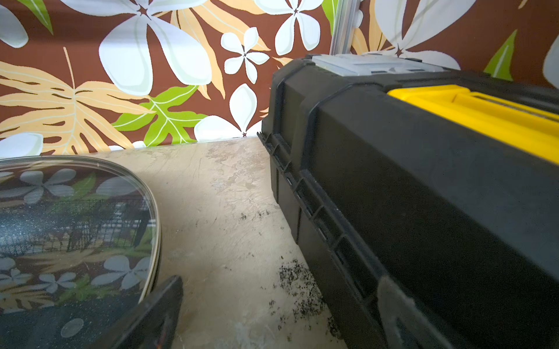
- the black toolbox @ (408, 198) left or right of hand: right
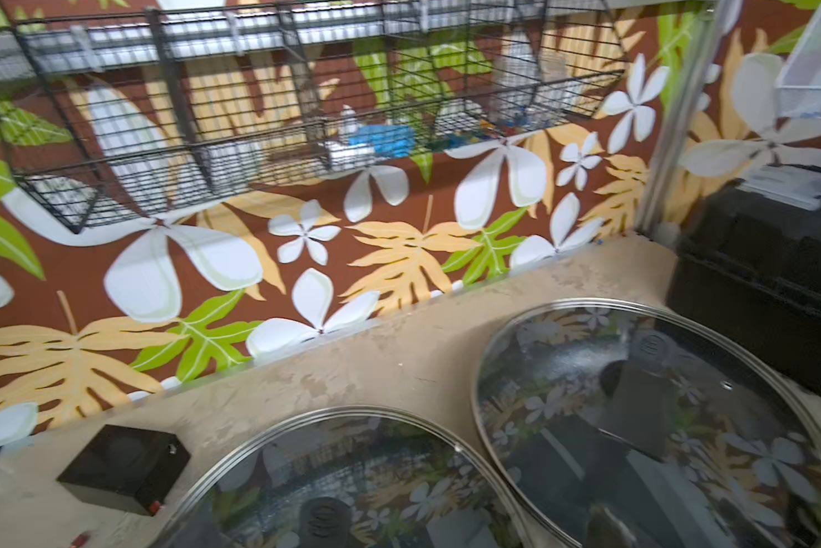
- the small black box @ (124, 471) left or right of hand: left
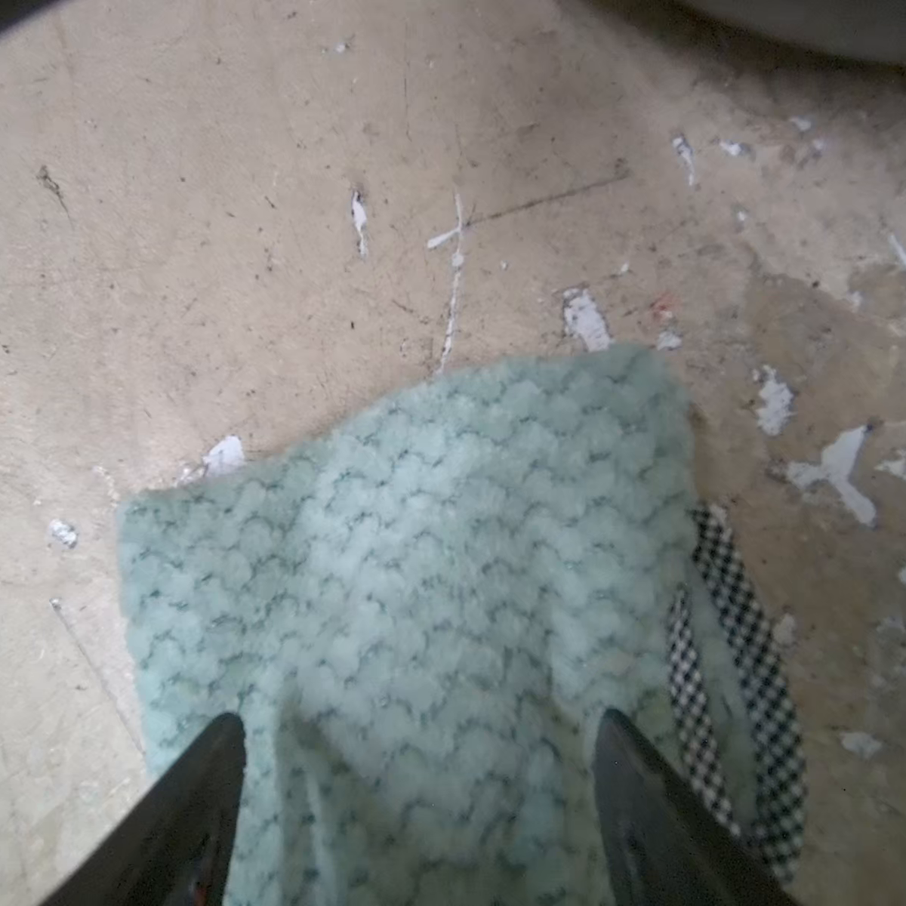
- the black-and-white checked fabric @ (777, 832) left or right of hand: right
